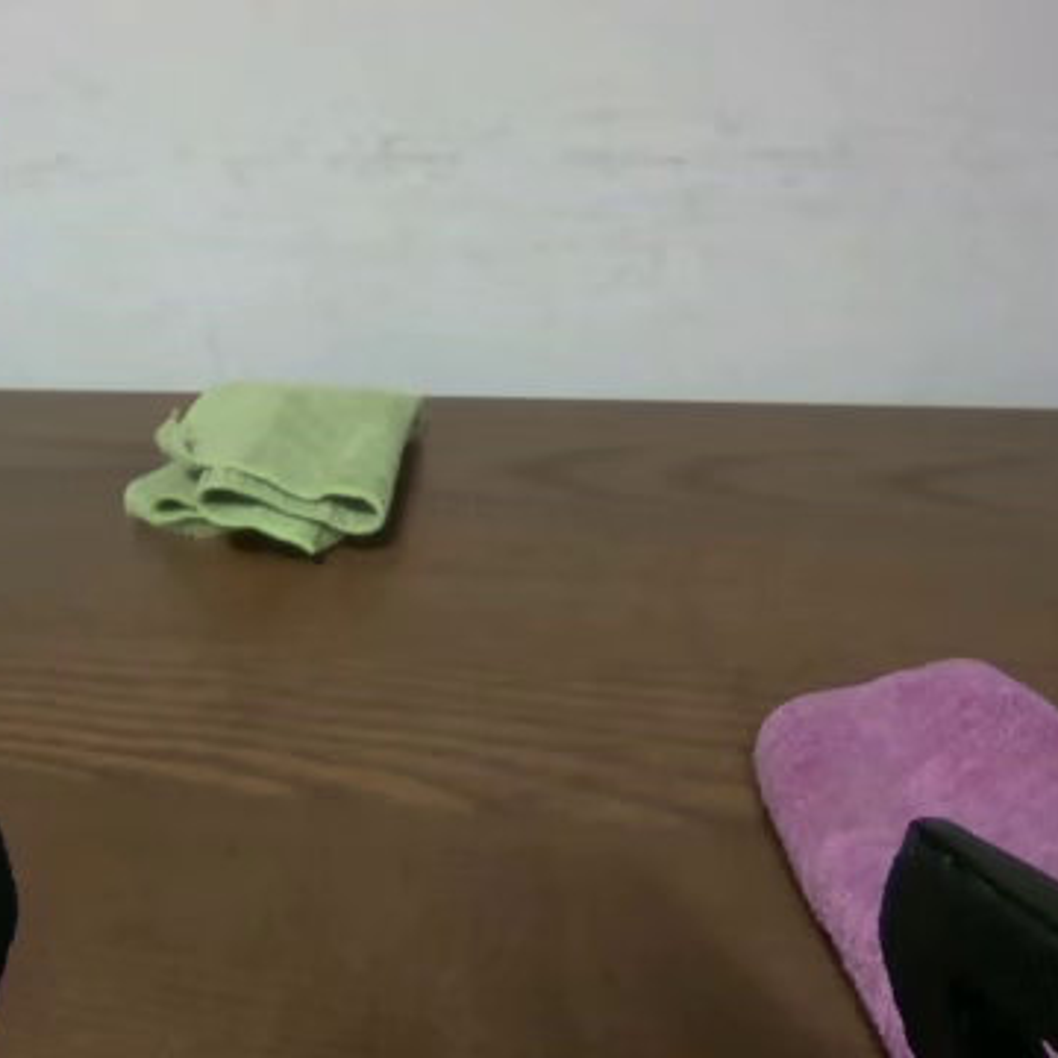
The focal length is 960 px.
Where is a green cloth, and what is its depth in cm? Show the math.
Pixel: (286, 451)
Edge pixels: (156, 441), (394, 480)
Apparent span = √((394 − 156)² + (480 − 441)²) = 241 px
Physical span ≈ 12.9 cm
Depth = focal length × physical span / apparent span = 960 × 12.9 / 241 = 51.4 cm
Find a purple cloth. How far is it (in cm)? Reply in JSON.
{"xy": [938, 739], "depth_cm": 33.5}
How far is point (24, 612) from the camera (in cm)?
44.1
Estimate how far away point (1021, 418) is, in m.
0.568
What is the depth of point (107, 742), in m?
0.363
